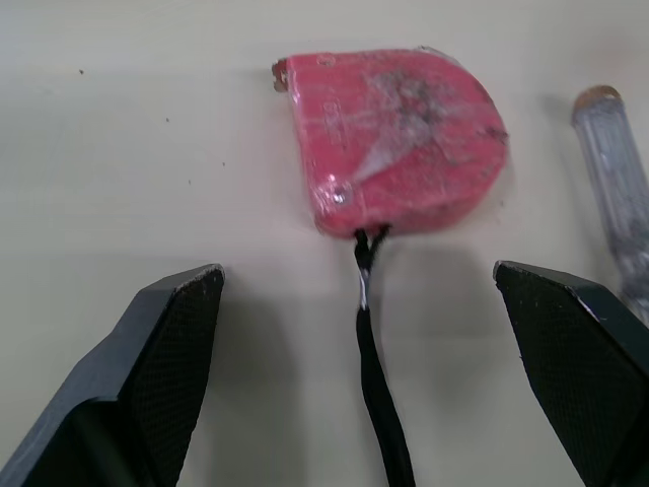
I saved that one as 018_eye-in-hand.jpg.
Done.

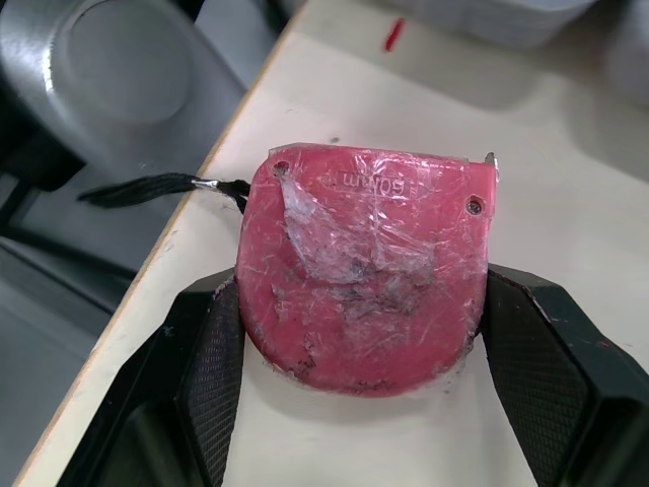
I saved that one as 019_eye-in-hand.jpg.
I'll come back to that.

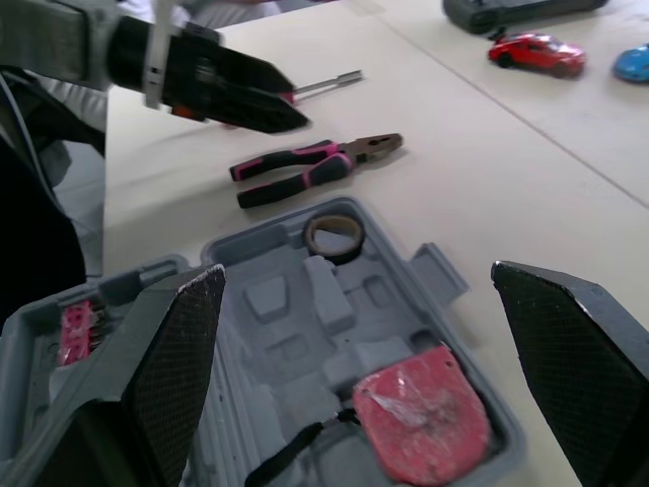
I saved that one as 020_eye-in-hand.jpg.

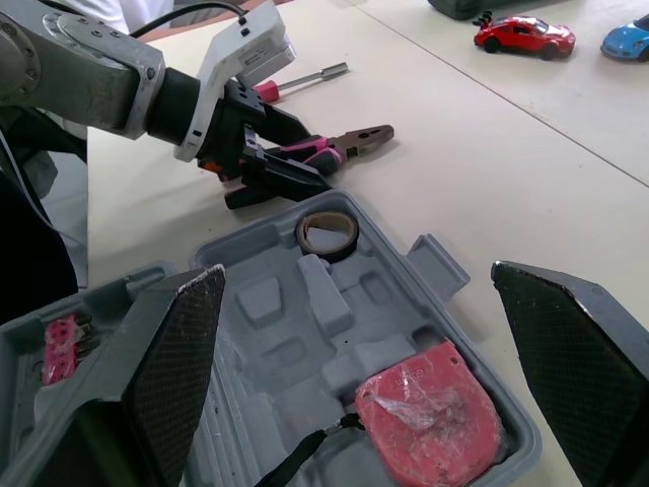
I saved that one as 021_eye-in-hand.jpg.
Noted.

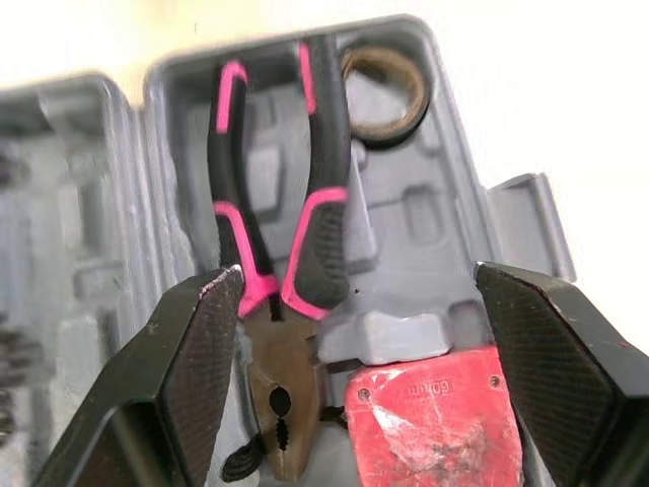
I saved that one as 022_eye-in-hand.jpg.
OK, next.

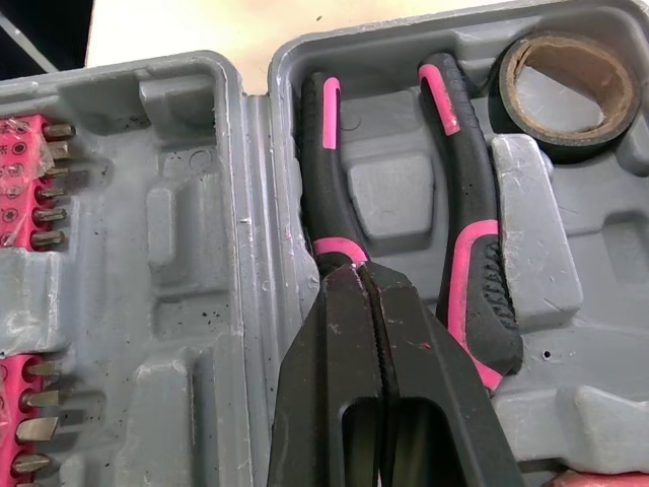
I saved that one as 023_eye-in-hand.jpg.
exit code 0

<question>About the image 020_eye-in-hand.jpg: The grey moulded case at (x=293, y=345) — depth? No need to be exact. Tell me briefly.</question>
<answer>Depth: 23 cm.</answer>
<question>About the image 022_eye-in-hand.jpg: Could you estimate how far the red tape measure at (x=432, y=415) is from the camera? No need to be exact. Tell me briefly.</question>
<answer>Approximately 13 cm.</answer>
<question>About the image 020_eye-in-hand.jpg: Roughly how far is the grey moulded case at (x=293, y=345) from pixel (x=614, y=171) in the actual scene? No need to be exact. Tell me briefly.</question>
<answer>About 28 cm.</answer>
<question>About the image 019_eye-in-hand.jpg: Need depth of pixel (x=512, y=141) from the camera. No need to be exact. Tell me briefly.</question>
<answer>Approximately 10 cm.</answer>
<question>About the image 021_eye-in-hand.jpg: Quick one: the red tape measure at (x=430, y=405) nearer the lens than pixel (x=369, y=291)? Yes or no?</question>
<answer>yes</answer>
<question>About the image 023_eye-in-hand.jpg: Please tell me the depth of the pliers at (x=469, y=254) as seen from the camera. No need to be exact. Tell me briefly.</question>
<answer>Roughly 11 cm.</answer>
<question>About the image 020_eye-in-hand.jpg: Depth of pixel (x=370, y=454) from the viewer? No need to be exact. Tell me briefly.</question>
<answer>Pixel (x=370, y=454) sits about 19 cm away.</answer>
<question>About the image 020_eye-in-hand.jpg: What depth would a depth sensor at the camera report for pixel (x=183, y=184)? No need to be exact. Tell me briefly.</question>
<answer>Close to 36 cm.</answer>
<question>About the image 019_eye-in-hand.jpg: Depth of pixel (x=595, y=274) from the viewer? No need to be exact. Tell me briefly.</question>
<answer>Somewhere near 9 cm.</answer>
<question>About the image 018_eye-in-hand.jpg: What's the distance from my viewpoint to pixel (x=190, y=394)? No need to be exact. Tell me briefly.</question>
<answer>Estimated at 8 cm.</answer>
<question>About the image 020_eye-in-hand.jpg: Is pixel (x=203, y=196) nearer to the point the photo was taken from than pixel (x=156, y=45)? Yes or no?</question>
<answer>no</answer>
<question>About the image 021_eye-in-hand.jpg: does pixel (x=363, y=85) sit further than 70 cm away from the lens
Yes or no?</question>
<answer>no</answer>
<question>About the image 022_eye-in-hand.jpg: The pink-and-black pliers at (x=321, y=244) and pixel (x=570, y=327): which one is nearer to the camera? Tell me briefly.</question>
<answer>Should be pixel (x=570, y=327).</answer>
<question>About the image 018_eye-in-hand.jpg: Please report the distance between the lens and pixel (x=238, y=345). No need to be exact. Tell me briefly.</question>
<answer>10 cm from the camera.</answer>
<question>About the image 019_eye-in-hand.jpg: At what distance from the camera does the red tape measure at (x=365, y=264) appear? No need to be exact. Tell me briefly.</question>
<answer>The depth is 9 cm.</answer>
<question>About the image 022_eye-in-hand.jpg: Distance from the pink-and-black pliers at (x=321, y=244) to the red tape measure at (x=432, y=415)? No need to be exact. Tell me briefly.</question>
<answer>I'd say 7 cm.</answer>
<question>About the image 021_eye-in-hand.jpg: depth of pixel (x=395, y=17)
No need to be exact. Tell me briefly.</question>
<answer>53 cm.</answer>
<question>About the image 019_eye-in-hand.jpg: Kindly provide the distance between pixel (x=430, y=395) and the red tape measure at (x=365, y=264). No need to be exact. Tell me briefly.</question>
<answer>Roughly 3 cm.</answer>
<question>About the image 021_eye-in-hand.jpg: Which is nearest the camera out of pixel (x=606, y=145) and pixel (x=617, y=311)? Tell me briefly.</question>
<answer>Pixel (x=617, y=311) is closer.</answer>
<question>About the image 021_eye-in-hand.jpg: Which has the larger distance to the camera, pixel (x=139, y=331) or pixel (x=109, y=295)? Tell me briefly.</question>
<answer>pixel (x=109, y=295)</answer>
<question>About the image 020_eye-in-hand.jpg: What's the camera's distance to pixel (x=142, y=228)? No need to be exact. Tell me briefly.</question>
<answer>Its depth is about 33 cm.</answer>
